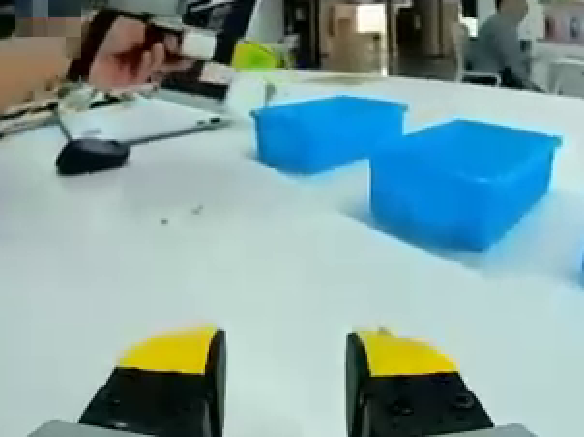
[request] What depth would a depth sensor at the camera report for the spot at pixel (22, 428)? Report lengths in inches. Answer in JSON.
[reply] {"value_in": 5.3}
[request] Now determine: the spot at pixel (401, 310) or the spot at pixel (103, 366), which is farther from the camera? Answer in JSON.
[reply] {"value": "spot at pixel (401, 310)"}
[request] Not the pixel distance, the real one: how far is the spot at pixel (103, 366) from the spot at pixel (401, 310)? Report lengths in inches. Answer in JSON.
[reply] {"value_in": 6.2}
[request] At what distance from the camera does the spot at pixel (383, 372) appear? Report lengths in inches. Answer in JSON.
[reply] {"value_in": 3.6}
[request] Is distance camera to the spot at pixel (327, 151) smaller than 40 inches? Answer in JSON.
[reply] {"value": true}
